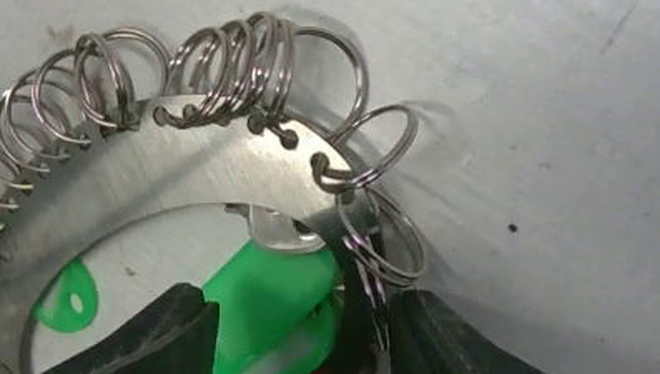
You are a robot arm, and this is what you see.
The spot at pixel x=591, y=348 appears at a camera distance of 139 millimetres.
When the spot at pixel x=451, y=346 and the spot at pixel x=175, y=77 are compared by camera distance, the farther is the spot at pixel x=175, y=77.
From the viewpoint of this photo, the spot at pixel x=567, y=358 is 141 millimetres away.
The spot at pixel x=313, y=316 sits 155 millimetres from the camera.
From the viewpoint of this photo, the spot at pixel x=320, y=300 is 154 millimetres away.
